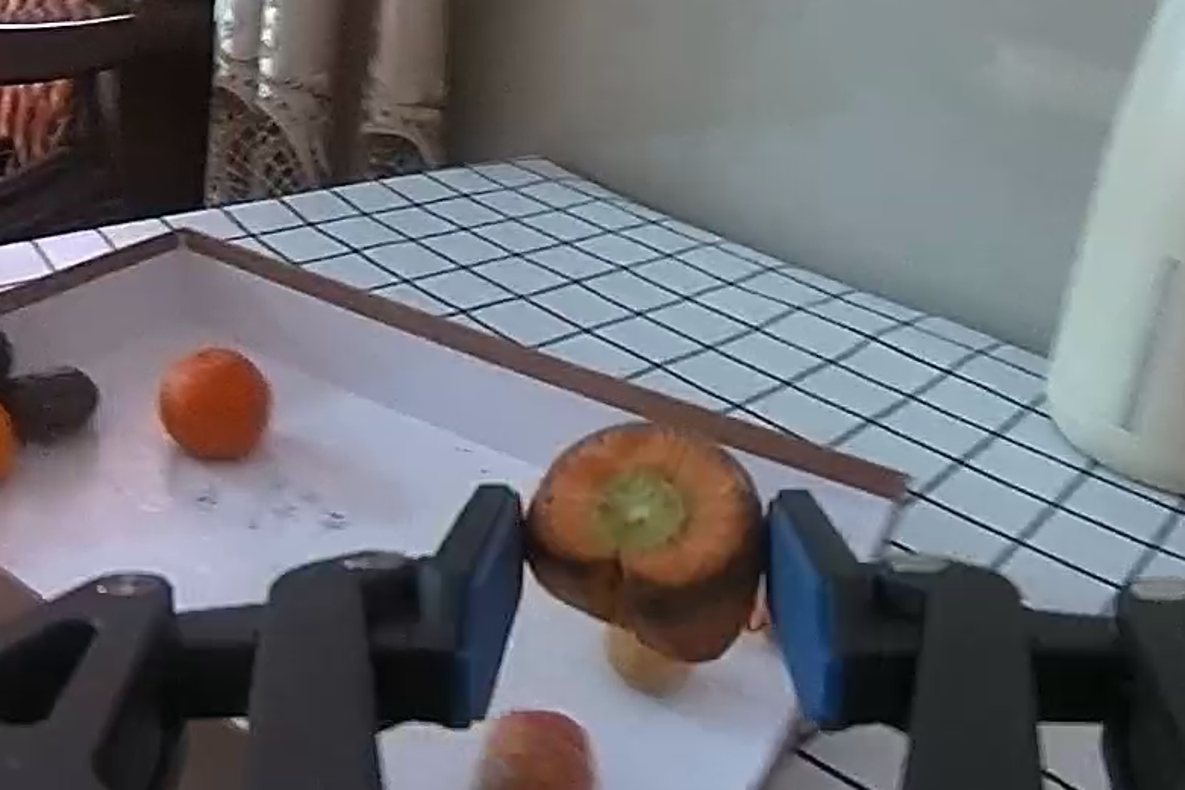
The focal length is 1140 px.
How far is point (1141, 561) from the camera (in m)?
0.420
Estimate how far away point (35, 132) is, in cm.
96.6
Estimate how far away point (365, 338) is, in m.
0.453
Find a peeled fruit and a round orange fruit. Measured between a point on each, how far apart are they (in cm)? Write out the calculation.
Peeled fruit: at (534, 766), depth ≈ 25.1 cm
Round orange fruit: at (214, 396), depth ≈ 38.8 cm
Gap across the image ≈ 14.8 cm
Depth gap = 38.8 − 25.1 = 13.7 cm
Total distance = √(gap across the image² + depth gap²) = √(14.8² + 13.7²) = 20.2 cm
